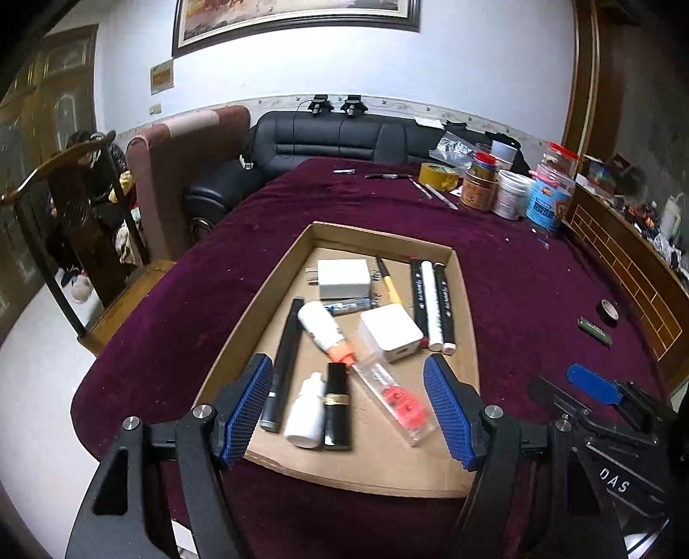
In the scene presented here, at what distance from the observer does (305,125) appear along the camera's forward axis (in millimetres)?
1355

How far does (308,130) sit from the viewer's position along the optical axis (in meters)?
1.359

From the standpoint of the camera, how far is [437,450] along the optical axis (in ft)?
0.571

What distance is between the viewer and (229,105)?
1456 mm

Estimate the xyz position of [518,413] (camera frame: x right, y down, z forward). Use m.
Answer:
(0.168, 0.120, 0.195)

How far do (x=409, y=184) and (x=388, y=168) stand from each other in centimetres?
12.8

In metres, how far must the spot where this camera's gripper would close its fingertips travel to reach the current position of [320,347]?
0.118

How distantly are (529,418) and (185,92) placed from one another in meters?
2.535

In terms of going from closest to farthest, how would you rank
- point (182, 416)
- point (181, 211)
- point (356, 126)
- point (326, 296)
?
point (182, 416), point (326, 296), point (181, 211), point (356, 126)

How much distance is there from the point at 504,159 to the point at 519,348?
54.5cm

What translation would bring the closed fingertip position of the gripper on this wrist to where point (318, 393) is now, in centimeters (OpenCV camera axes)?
(-2.1, 4.5, 6.0)

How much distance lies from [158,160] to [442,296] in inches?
51.02

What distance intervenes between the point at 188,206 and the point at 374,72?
4.573ft

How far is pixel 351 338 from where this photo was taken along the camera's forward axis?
0.255 metres

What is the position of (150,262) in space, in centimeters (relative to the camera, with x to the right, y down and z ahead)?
(-69.5, -10.0, 74.9)

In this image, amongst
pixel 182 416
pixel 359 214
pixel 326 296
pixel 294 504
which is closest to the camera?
pixel 294 504

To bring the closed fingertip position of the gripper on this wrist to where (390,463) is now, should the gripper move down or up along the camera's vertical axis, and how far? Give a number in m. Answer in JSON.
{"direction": "down", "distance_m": 0.097}

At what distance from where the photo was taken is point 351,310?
27.8cm

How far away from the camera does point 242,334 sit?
21.9 centimetres

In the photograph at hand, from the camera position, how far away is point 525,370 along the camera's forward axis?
0.234 metres

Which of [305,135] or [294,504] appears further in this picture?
[305,135]

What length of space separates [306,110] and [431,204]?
1.398 meters

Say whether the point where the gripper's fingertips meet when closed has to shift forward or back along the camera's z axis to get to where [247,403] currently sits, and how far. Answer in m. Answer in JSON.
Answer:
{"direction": "back", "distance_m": 0.048}

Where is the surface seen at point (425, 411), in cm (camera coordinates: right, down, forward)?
(6.4, 9.7, 18.8)

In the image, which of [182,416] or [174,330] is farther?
[174,330]

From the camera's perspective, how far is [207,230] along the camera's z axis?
4.049 feet

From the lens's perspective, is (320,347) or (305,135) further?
(305,135)
